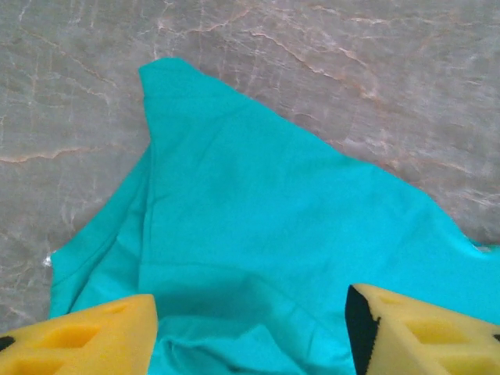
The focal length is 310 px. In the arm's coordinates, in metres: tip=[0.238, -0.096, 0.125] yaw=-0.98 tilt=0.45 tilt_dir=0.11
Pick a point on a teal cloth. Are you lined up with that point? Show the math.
Teal cloth: at (240, 220)
Going straight down, the gripper lands at: (214, 233)
Offset right in the image ~ 0.017 m
Offset up in the image ~ 0.006 m
Image right, in the arm's axes = (cos(yaw), sin(yaw)) = (cos(-0.98), sin(-0.98)) = (0.557, -0.830)
Image up, in the arm's axes = (-sin(yaw), cos(yaw)) = (0.830, 0.557)
Move = offset right * image right + offset up * image up = 0.017 * (0.557, -0.830) + 0.006 * (0.830, 0.557) = (0.014, -0.011) m
Target = tip + move = (0.238, -0.096) + (0.014, -0.011) = (0.252, -0.107) m
Distance to move = sqrt(0.014**2 + (-0.011)**2) = 0.018 m
Lined up (within 0.02 m)? 0.018 < 0.02, so yes
